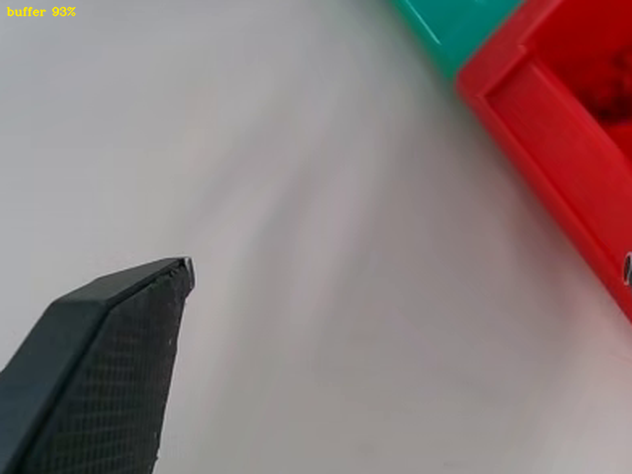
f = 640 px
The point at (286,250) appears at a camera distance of 22.7 cm.
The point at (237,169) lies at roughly 24.9 cm from the camera.
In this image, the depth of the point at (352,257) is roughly 22.4 cm.
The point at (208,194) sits 24.3 cm from the camera.
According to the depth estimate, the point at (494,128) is 21.4 cm from the camera.
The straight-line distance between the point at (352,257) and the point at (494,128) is 6.6 cm.
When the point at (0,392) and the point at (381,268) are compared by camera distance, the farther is the point at (381,268).
